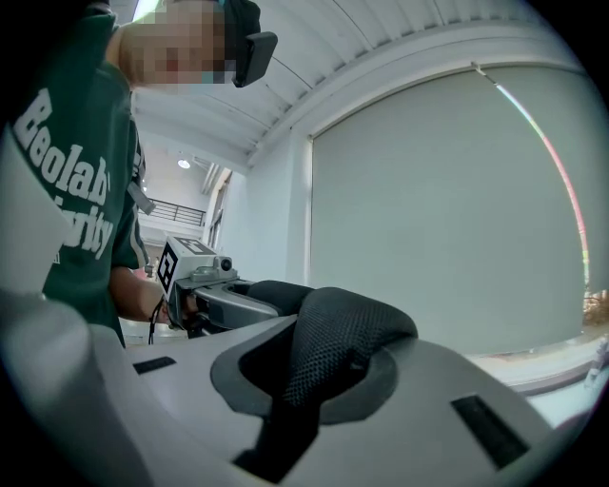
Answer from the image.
Question: Depth reading at the spot at pixel x=417, y=191 in cm? Answer in JSON.
Answer: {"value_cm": 69.9}

Question: Does the camera see the spot at pixel x=211, y=234 at a greater distance than the spot at pixel x=436, y=269? Answer in JSON.
Answer: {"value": true}

Question: How far away from the viewer does the spot at pixel x=184, y=229 sit in cm? Answer in JSON.
Answer: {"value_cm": 618.3}

Question: Which is the more distant of the spot at pixel x=374, y=184 and the spot at pixel x=422, y=294? Answer in JSON.
Answer: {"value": "spot at pixel x=374, y=184"}

Question: From the camera, how far is the spot at pixel x=280, y=260 in cm? Answer in JSON.
Answer: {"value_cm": 116.0}

Question: Distance from the spot at pixel x=280, y=260 to the spot at pixel x=184, y=229 in cm? Answer in JSON.
Answer: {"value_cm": 793.2}

Question: how far is the spot at pixel x=436, y=269 from the spot at pixel x=374, y=184 in real life
Answer in cm. Answer in JSON.
Answer: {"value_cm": 67.0}

